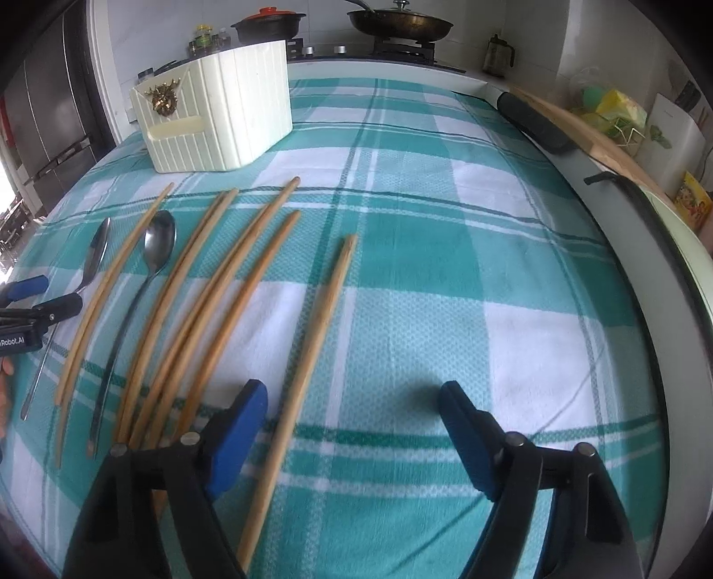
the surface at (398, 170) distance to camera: 0.223 m
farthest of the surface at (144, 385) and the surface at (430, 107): the surface at (430, 107)
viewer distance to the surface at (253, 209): 0.191 m
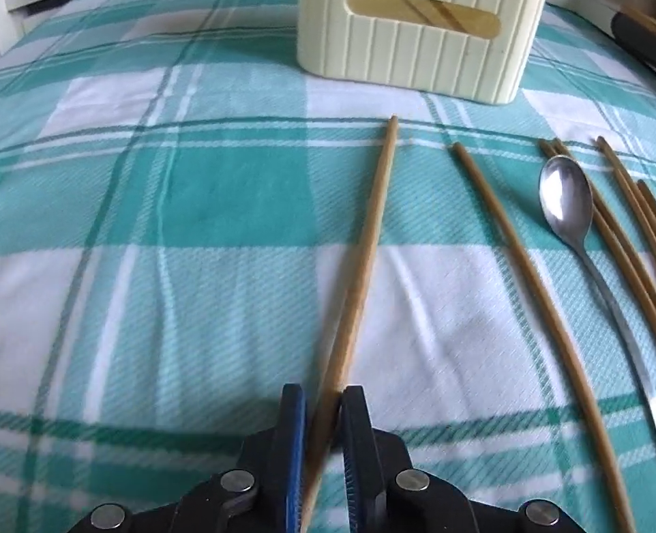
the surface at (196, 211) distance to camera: 0.176 m
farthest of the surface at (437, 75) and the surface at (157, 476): the surface at (437, 75)
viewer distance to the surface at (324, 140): 0.216 m
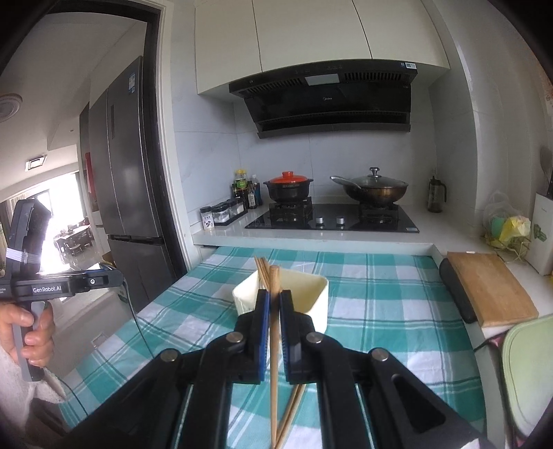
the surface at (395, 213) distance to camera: 0.824 m
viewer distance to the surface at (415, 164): 0.970 m
